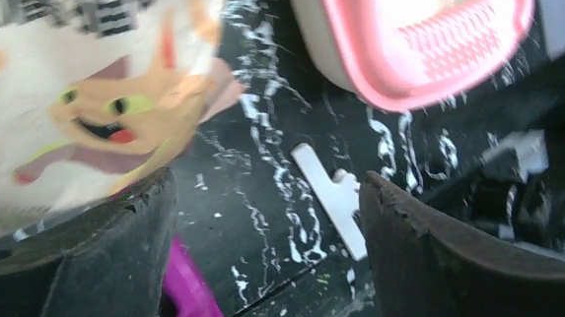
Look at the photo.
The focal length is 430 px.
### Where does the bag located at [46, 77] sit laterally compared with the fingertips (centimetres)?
10.3 to the left

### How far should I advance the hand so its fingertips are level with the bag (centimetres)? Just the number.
6.2

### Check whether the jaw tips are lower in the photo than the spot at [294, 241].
no

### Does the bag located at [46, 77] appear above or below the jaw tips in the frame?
above

